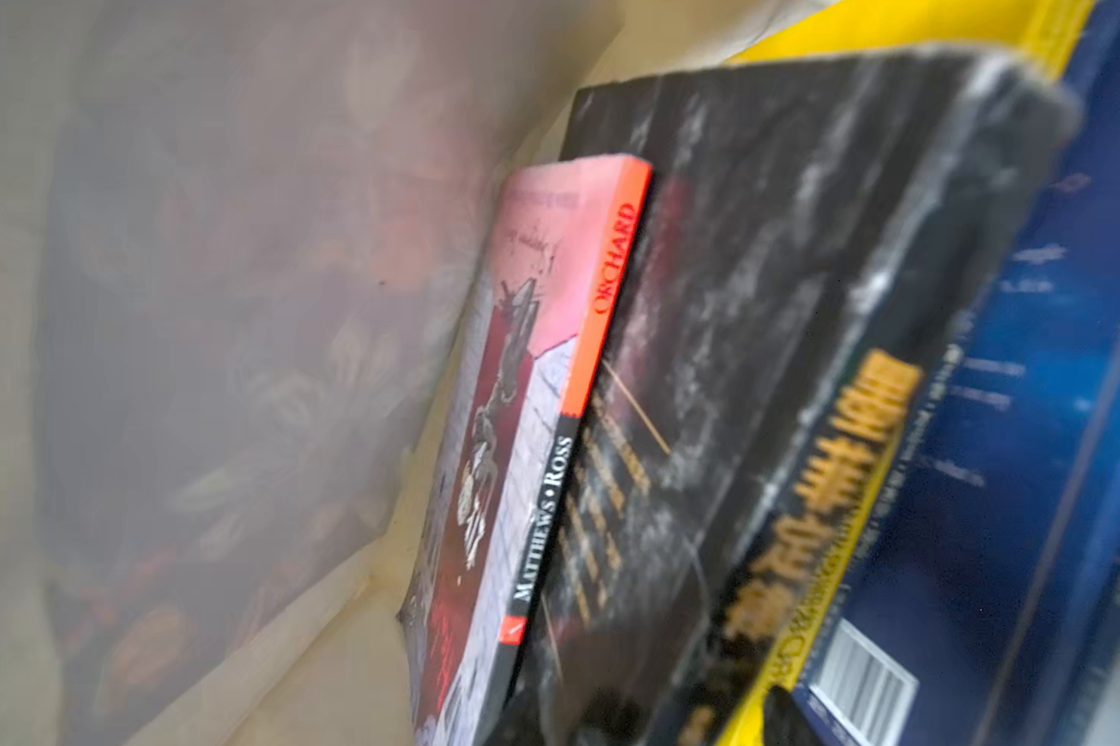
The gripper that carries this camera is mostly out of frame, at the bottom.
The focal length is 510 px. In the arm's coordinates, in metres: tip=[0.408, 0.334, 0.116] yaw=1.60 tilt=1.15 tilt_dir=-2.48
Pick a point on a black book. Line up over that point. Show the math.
Black book: pixel (790, 297)
Going straight down, the gripper lands at: (635, 714)
Error right in the image ≈ 0.053 m
Error up in the image ≈ 0.049 m
Image right, in the arm's axes = (cos(yaw), sin(yaw)) = (cos(1.60), sin(1.60)) = (-0.029, 1.000)
Image up, in the arm's axes = (-sin(yaw), cos(yaw)) = (-1.000, -0.029)
Move = error right × image right + error up × image up = 0.053 × (-0.029, 1.000) + 0.049 × (-1.000, -0.029) = (-0.051, 0.052) m
New position = tip + move = (0.408, 0.334) + (-0.051, 0.052) = (0.357, 0.386) m
Distance to move = √((-0.051)² + 0.052²) = 0.073 m
Lined up before moving (within 0.02 m)? 0.073 ≥ 0.02, so no
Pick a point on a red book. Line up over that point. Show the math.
Red book: pixel (516, 422)
Going straight down, the gripper lands at: (635, 714)
Error right in the image ≈ -0.027 m
Error up in the image ≈ 0.059 m
Image right, in the arm's axes = (cos(yaw), sin(yaw)) = (cos(1.60), sin(1.60)) = (-0.029, 1.000)
Image up, in the arm's axes = (-sin(yaw), cos(yaw)) = (-1.000, -0.029)
Move = error right × image right + error up × image up = -0.027 × (-0.029, 1.000) + 0.059 × (-1.000, -0.029) = (-0.058, -0.029) m
New position = tip + move = (0.408, 0.334) + (-0.058, -0.029) = (0.350, 0.305) m
Distance to move = √((-0.058)² + (-0.029)²) = 0.065 m
Lined up before moving (within 0.02 m)? 0.065 ≥ 0.02, so no
